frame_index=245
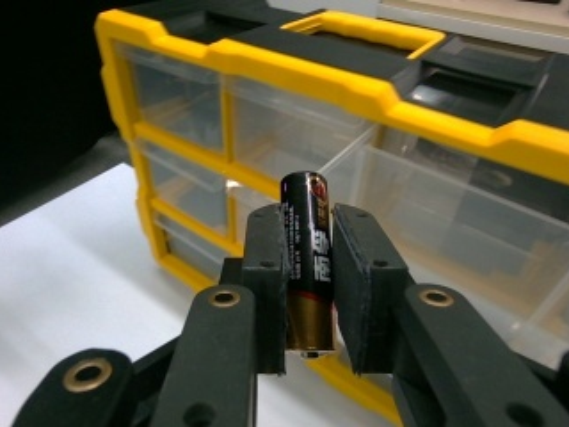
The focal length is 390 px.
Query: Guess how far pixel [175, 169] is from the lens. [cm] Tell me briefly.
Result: Looks like 36.3 cm.
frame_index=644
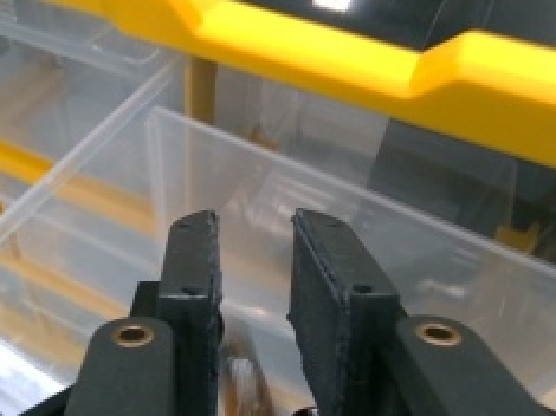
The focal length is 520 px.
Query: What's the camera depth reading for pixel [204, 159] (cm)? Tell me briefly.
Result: The camera is 13.3 cm from pixel [204, 159].
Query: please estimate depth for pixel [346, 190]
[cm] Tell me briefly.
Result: 10.4 cm, roughly.
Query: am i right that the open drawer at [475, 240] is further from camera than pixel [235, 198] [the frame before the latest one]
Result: Nope
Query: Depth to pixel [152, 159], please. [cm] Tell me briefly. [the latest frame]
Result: 14.1 cm.
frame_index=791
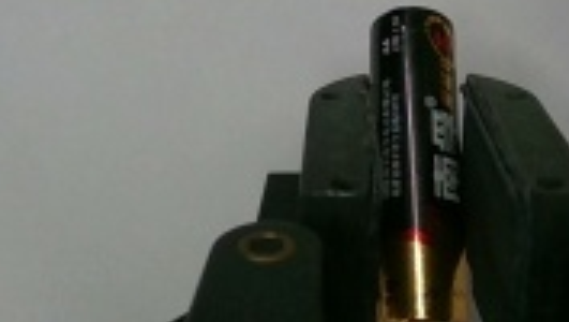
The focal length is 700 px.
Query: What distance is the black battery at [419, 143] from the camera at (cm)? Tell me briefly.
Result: 8.9 cm.
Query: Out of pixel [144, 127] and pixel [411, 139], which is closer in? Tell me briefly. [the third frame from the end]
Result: The closer one is pixel [411, 139].
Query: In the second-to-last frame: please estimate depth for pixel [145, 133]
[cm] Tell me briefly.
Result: About 13.4 cm from the camera.
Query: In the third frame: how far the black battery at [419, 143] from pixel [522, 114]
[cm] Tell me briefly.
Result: About 1.3 cm apart.
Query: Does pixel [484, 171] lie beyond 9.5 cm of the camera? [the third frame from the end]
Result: Yep
